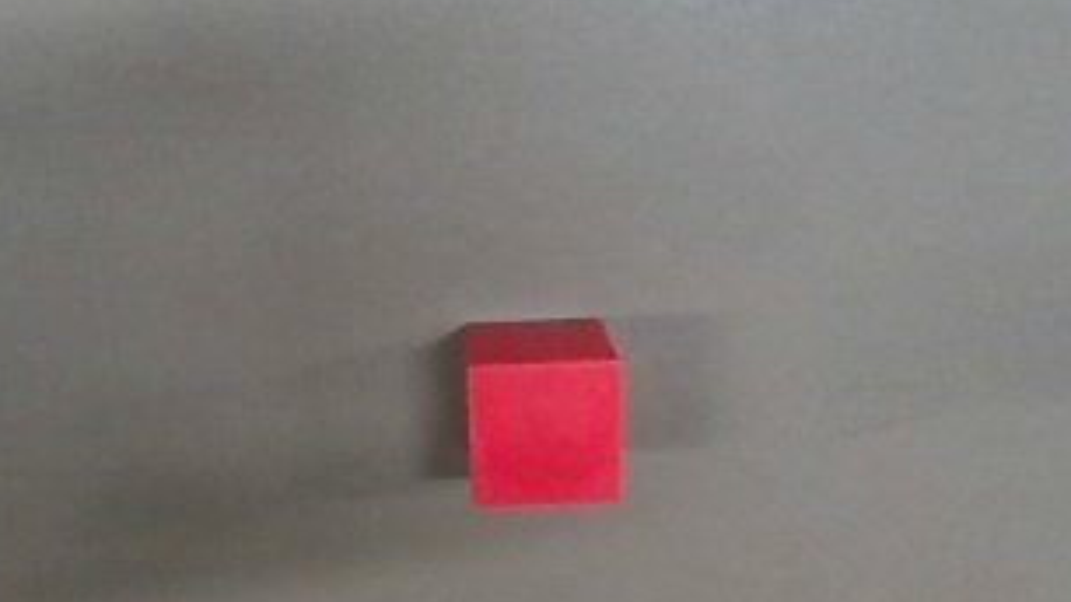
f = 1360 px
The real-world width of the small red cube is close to 1.4 inches.
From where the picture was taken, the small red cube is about 12.3 inches away.
